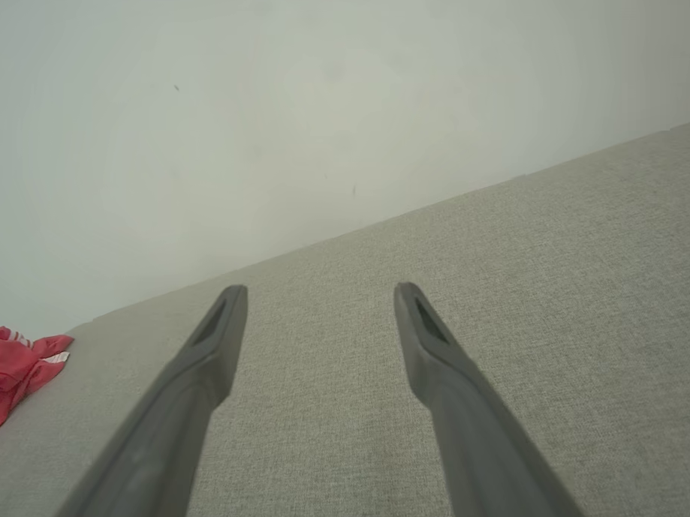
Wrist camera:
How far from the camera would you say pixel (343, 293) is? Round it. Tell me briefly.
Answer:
The distance from the camera to pixel (343, 293) is 32 cm.
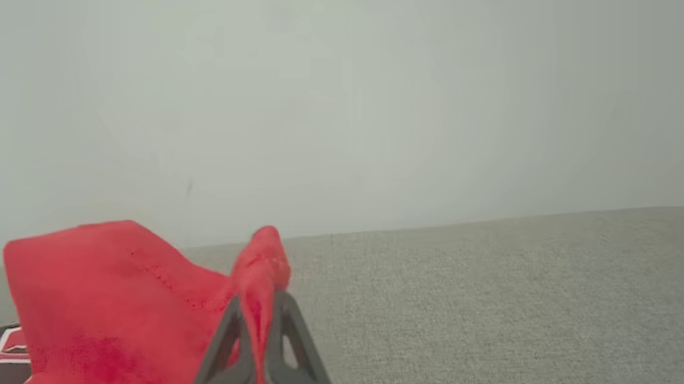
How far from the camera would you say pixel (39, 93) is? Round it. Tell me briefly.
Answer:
The distance from the camera to pixel (39, 93) is 49 cm.
